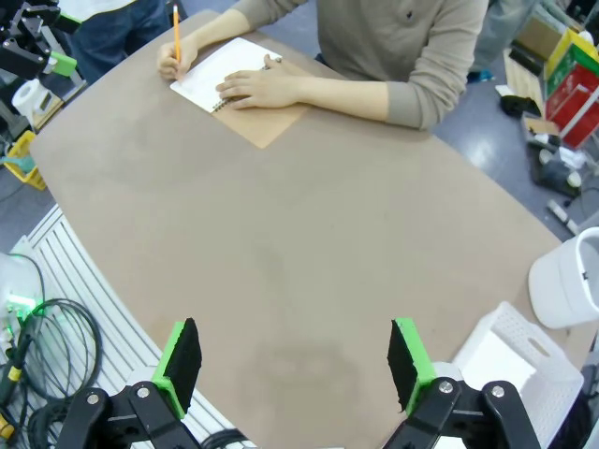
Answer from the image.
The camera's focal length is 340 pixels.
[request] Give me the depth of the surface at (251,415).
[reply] 0.425 meters
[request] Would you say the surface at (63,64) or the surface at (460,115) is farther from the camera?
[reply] the surface at (460,115)
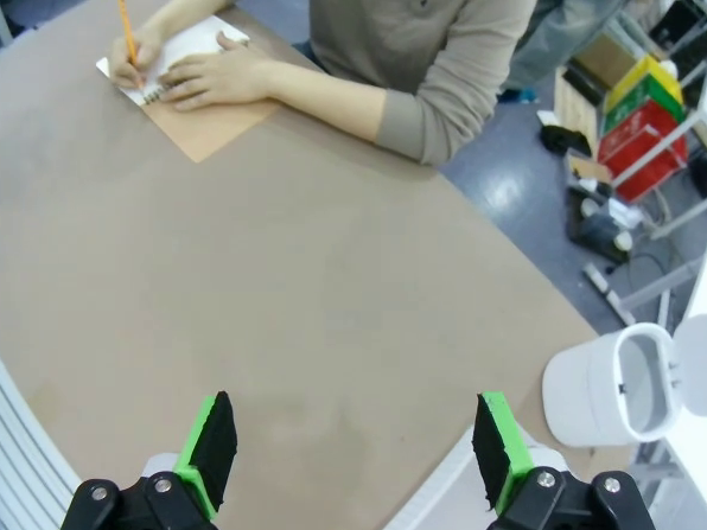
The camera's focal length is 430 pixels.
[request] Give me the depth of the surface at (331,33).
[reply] 0.708 meters
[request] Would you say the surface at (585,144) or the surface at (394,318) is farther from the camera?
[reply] the surface at (585,144)
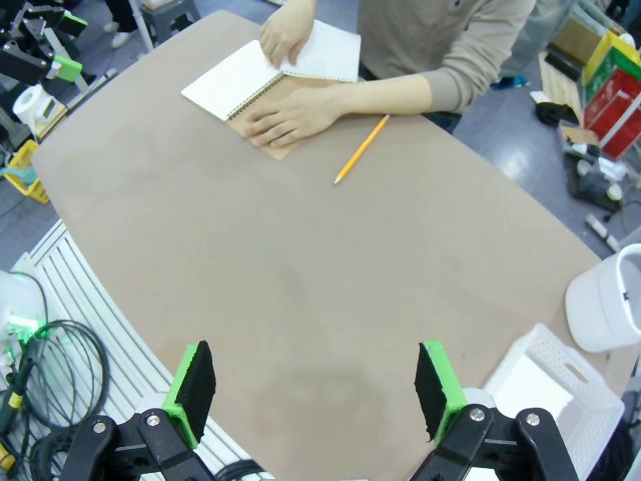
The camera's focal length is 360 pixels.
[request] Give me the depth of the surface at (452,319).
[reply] 0.486 meters
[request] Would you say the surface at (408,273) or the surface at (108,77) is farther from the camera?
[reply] the surface at (108,77)
